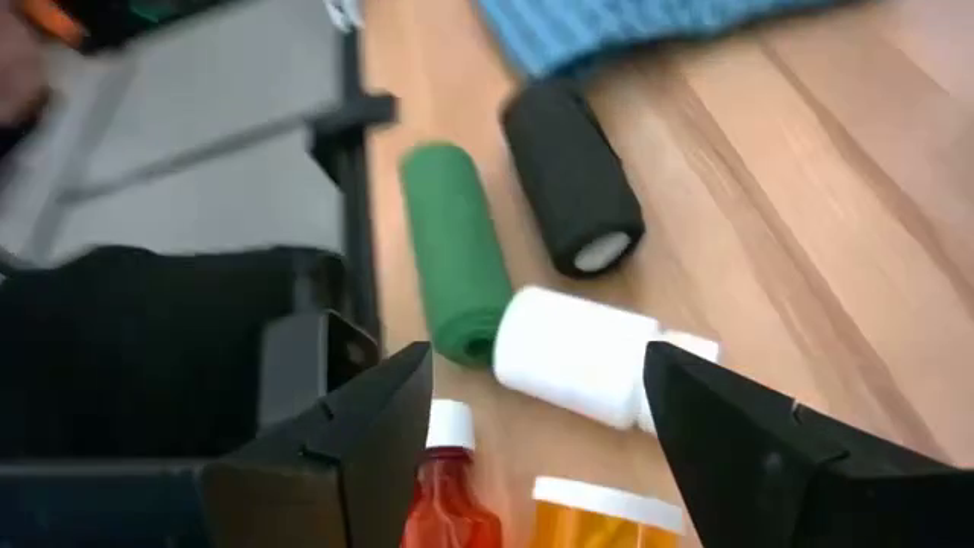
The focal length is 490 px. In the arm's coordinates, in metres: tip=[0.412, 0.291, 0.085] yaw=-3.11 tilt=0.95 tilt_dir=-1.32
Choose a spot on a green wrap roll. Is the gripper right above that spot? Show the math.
Green wrap roll: pixel (454, 248)
Spot straight below the gripper: (588, 445)
Gap right in the picture ≈ -0.041 m
Gap up in the picture ≈ 0.070 m
Picture right, in the arm's axes = (cos(yaw), sin(yaw)) = (cos(-3.11), sin(-3.11)) = (-1.000, -0.032)
Picture up, in the arm's axes = (-sin(yaw), cos(yaw)) = (0.032, -1.000)
Move = gap right × picture right + gap up × picture up = -0.041 × (-1.000, -0.032) + 0.070 × (0.032, -1.000) = (0.043, -0.069) m
New position = tip + move = (0.412, 0.291) + (0.043, -0.069) = (0.455, 0.222) m
Distance to move = √(0.043² + (-0.069)²) = 0.081 m
Lined up (within 0.02 m)? 0.081 ≥ 0.02, so no
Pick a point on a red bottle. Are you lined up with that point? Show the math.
Red bottle: pixel (446, 487)
Spot straight below the gripper: (588, 445)
Gap right in the picture ≈ -0.046 m
Gap up in the picture ≈ -0.016 m
Picture right, in the arm's axes = (cos(yaw), sin(yaw)) = (cos(-3.11), sin(-3.11)) = (-1.000, -0.032)
Picture up, in the arm's axes = (-sin(yaw), cos(yaw)) = (0.032, -1.000)
Move = gap right × picture right + gap up × picture up = -0.046 × (-1.000, -0.032) + (-0.016) × (0.032, -1.000) = (0.045, 0.017) m
New position = tip + move = (0.412, 0.291) + (0.045, 0.017) = (0.457, 0.308) m
Distance to move = √(0.045² + 0.017²) = 0.048 m
Lined up (within 0.02 m)? 0.048 ≥ 0.02, so no
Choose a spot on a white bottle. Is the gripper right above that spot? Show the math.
White bottle: pixel (576, 355)
Spot straight below the gripper: (588, 445)
Gap right in the picture ≈ 0.002 m
Gap up in the picture ≈ 0.021 m
Picture right, in the arm's axes = (cos(yaw), sin(yaw)) = (cos(-3.11), sin(-3.11)) = (-1.000, -0.032)
Picture up, in the arm's axes = (-sin(yaw), cos(yaw)) = (0.032, -1.000)
Move = gap right × picture right + gap up × picture up = 0.002 × (-1.000, -0.032) + 0.021 × (0.032, -1.000) = (-0.001, -0.021) m
New position = tip + move = (0.412, 0.291) + (-0.001, -0.021) = (0.411, 0.270) m
Distance to move = √((-0.001)² + (-0.021)²) = 0.021 m
Lined up (within 0.02 m)? 0.021 ≥ 0.02, so no
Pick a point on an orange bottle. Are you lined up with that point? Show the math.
Orange bottle: pixel (598, 515)
Spot straight below the gripper: (588, 445)
Gap right in the picture ≈ 0.004 m
Gap up in the picture ≈ -0.026 m
Picture right, in the arm's axes = (cos(yaw), sin(yaw)) = (cos(-3.11), sin(-3.11)) = (-1.000, -0.032)
Picture up, in the arm's axes = (-sin(yaw), cos(yaw)) = (0.032, -1.000)
Move = gap right × picture right + gap up × picture up = 0.004 × (-1.000, -0.032) + (-0.026) × (0.032, -1.000) = (-0.005, 0.026) m
New position = tip + move = (0.412, 0.291) + (-0.005, 0.026) = (0.407, 0.317) m
Distance to move = √((-0.005)² + 0.026²) = 0.026 m
Lined up (within 0.02 m)? 0.026 ≥ 0.02, so no
